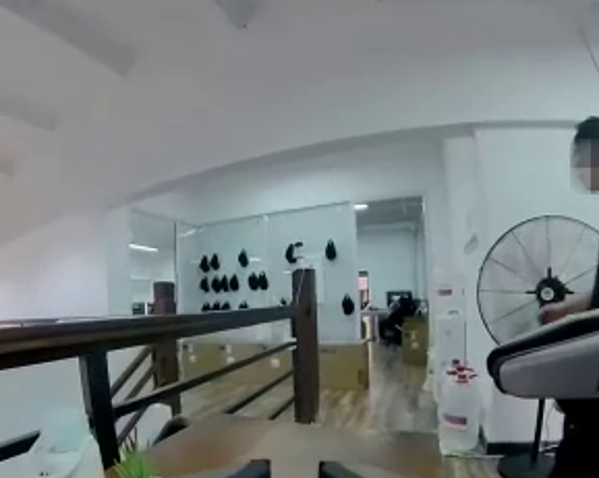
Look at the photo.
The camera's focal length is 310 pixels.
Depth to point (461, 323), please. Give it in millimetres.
2582
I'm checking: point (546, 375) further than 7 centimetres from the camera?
yes
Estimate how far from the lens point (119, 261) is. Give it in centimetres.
328.1
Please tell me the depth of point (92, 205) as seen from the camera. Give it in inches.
119.5
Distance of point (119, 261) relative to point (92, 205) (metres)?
0.690
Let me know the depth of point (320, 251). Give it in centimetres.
406.9
